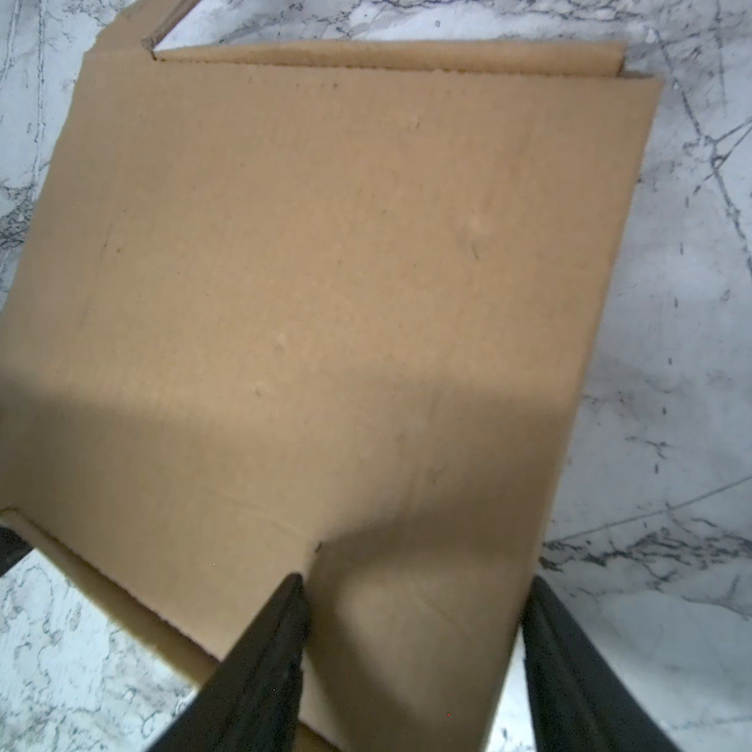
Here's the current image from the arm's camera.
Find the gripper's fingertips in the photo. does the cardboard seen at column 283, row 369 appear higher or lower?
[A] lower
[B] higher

[B] higher

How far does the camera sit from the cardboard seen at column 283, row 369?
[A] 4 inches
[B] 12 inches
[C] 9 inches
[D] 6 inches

[A] 4 inches

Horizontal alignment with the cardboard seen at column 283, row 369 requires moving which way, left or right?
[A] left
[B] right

[A] left

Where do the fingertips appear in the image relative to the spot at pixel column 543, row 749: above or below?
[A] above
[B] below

[A] above

